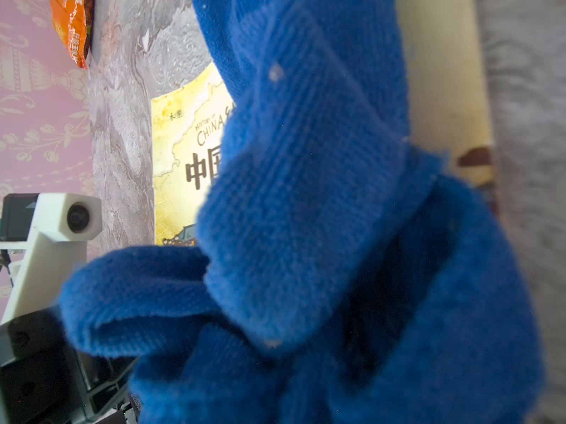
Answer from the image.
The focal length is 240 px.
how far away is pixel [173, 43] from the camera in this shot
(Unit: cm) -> Looks like 17.6 centimeters.
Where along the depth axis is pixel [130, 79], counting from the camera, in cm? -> I'd estimate 25.4 centimeters.
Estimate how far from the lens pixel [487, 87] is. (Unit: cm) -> The camera is 5.7 centimeters from pixel [487, 87].
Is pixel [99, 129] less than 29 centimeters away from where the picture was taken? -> nope
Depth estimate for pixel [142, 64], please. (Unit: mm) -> 226 millimeters or so.
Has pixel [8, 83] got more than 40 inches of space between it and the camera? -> nope
